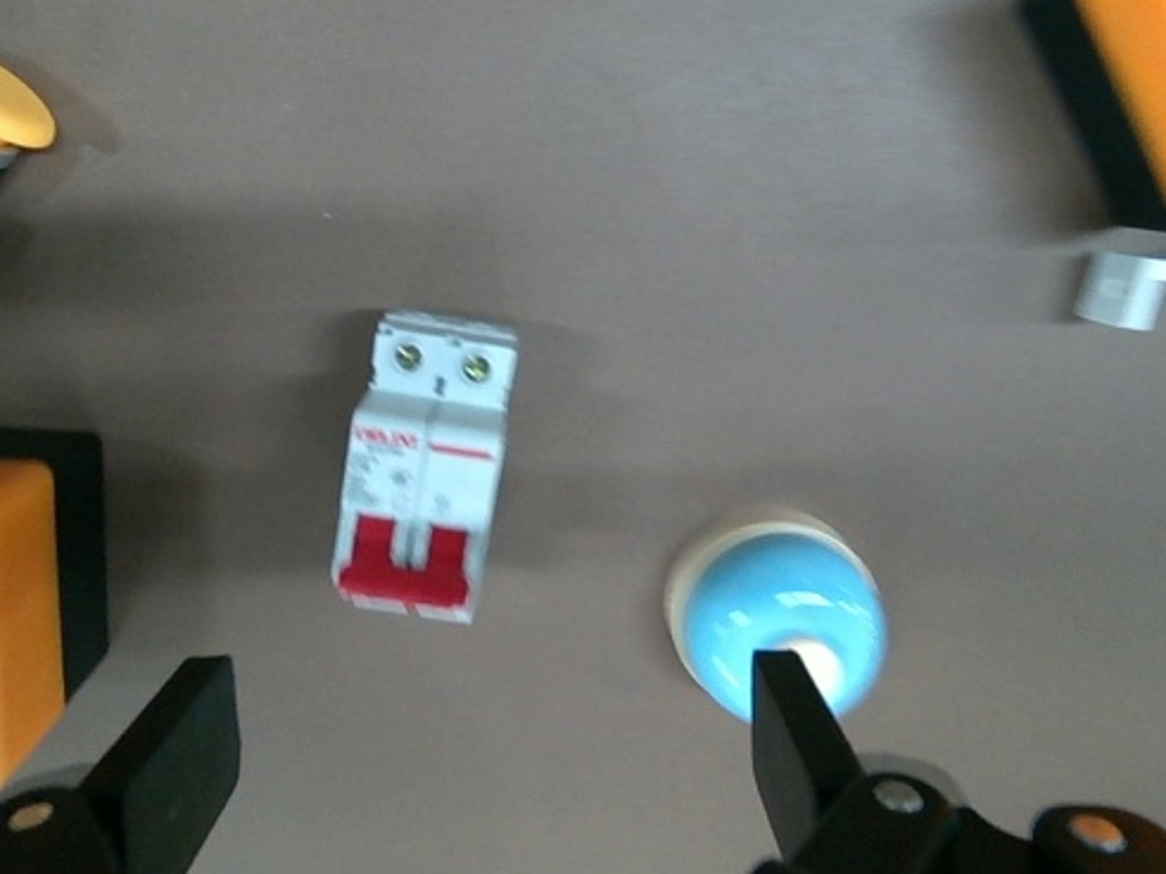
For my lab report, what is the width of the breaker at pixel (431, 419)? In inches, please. I'd say 1.4 in.
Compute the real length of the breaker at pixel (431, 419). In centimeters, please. That's around 7.4 cm.
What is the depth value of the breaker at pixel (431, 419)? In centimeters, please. Looks like 22.1 cm.
